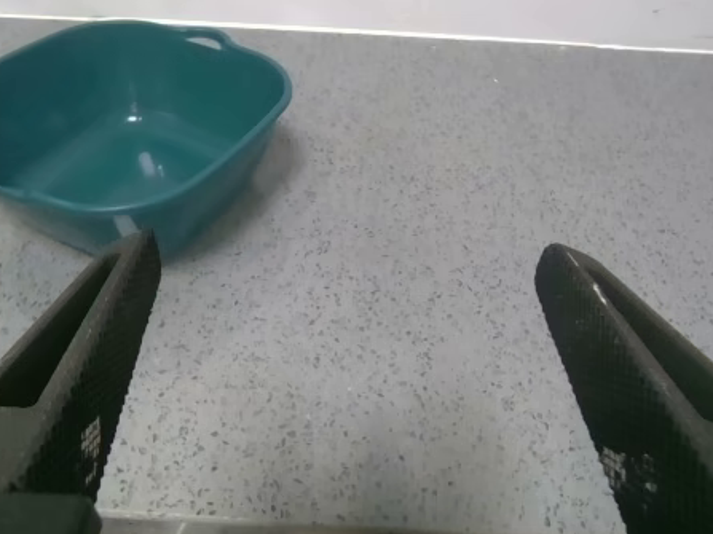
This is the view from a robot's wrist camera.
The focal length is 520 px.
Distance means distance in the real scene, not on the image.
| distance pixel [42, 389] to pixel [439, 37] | 63.8 centimetres |
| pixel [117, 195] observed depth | 39.3 centimetres |
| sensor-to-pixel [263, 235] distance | 37.5 centimetres |
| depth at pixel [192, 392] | 28.0 centimetres |
